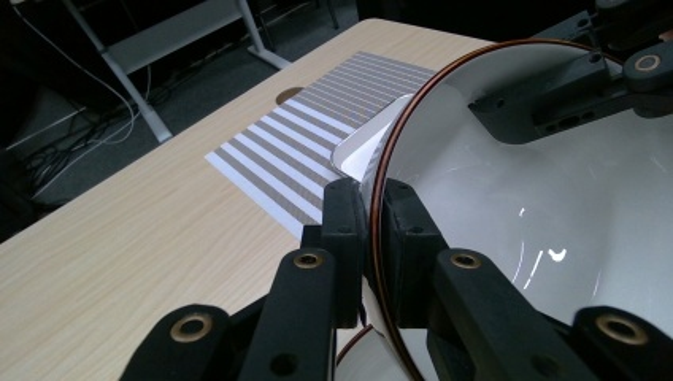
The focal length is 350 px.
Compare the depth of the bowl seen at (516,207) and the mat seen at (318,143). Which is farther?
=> the mat
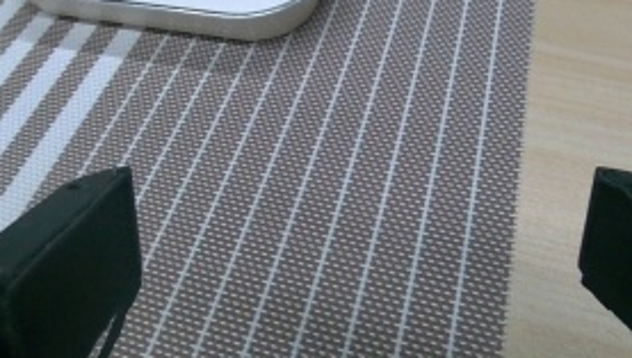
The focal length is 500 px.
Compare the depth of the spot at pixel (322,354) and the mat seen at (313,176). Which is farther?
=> the mat seen at (313,176)
